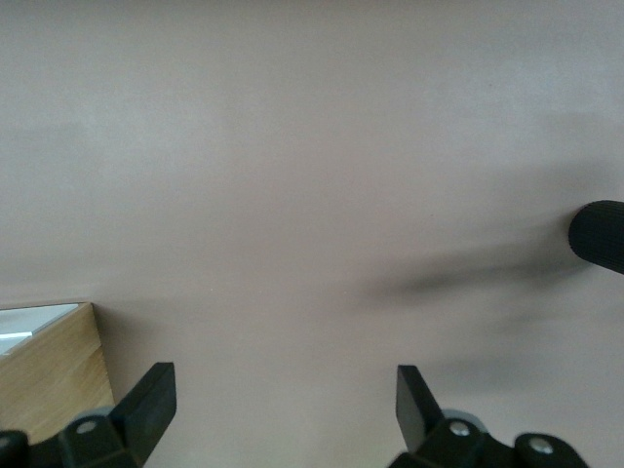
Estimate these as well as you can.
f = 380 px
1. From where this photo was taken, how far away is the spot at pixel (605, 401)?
approximately 63.4 cm
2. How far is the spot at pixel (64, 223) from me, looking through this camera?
approximately 57.0 cm
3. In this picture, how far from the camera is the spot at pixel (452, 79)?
approximately 52.9 cm
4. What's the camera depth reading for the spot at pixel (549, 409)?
approximately 63.8 cm
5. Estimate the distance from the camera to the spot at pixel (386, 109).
approximately 53.7 cm
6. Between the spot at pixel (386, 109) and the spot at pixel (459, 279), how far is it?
approximately 28.2 cm
